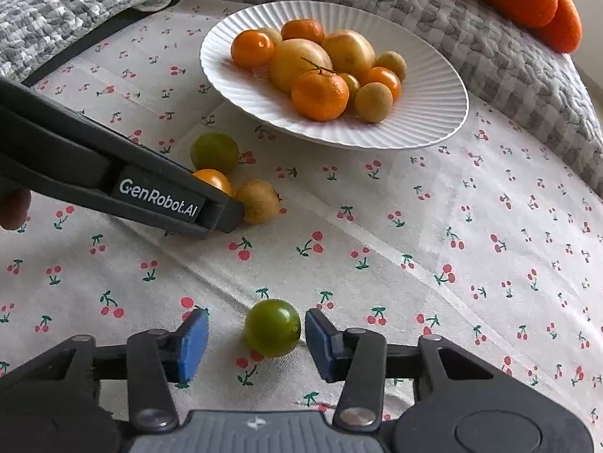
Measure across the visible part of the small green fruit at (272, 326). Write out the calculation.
True span ≈ 2.8 cm
Opposite edges: (269, 358), (276, 299)
Span in pixels = √((276 − 269)² + (358 − 299)²) = 59 px
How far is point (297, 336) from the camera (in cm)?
15.3
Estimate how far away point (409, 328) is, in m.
0.171
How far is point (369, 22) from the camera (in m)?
0.274
